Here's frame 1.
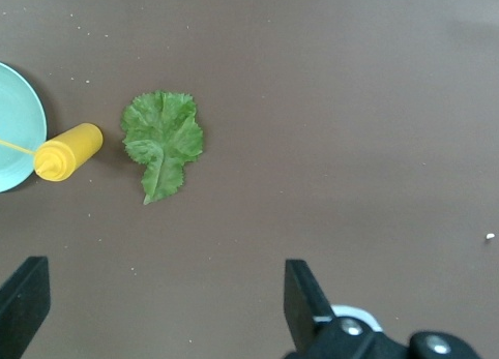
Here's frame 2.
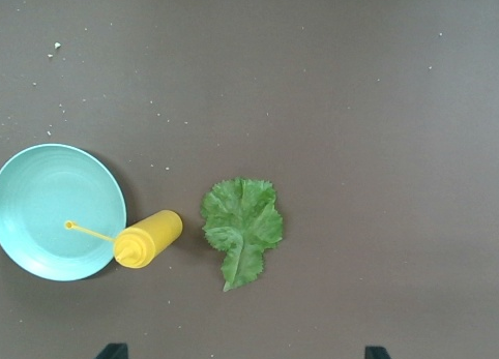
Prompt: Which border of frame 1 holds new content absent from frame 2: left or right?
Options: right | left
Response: right

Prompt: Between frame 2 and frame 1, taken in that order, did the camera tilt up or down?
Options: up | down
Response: down

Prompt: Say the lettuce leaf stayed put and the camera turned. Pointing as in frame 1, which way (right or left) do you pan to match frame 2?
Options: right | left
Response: left

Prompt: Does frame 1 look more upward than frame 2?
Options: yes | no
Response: no

